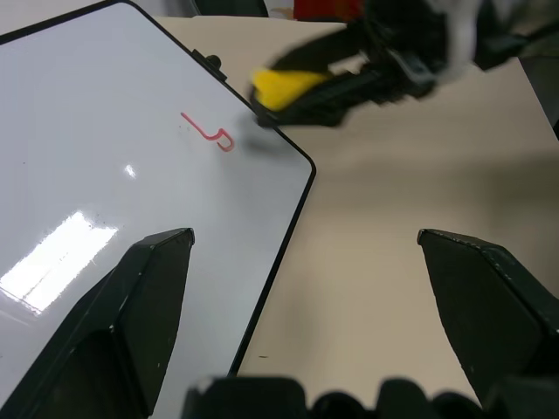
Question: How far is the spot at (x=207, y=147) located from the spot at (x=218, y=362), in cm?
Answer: About 13.1 cm.

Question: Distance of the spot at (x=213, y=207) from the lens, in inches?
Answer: About 8.2 in.

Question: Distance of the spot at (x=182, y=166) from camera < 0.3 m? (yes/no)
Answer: Yes.

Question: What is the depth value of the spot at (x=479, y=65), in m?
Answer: About 0.192 m.

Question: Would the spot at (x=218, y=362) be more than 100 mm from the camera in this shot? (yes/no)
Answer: Yes.

